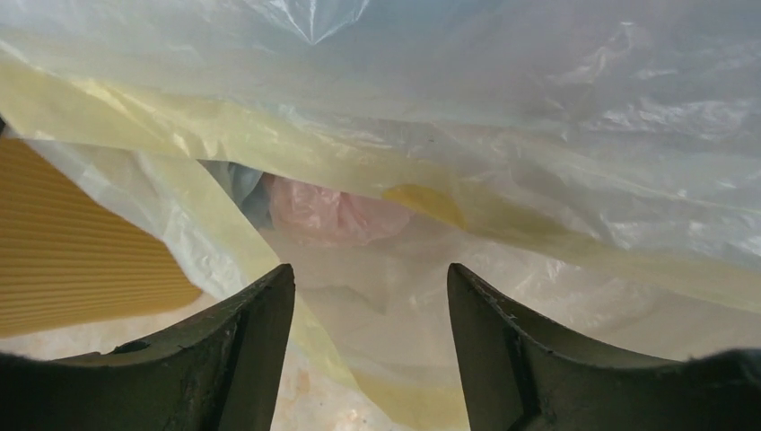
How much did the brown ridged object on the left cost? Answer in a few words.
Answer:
Can't tell from the photo
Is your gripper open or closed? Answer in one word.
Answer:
Open
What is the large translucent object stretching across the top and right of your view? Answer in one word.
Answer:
Bag
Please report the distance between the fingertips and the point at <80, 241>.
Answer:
0.23m
